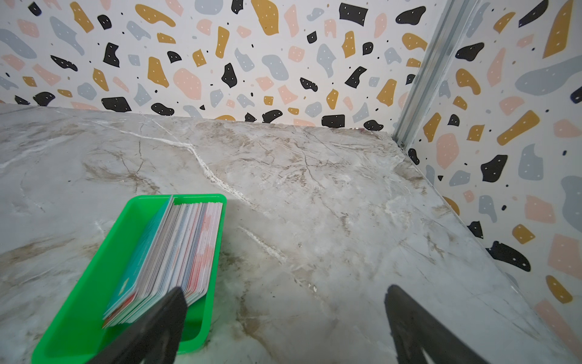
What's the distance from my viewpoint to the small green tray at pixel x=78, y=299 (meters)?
Estimated at 0.143 m.
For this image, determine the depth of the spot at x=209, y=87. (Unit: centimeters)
That's 44.5 cm.
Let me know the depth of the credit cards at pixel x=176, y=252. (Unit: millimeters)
The camera is 166 mm from the credit cards at pixel x=176, y=252.
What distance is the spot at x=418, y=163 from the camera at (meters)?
0.463 m.
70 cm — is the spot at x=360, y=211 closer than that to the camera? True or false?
True
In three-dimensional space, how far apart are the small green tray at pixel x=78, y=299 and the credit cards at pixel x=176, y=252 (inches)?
Just about 2.6 in.
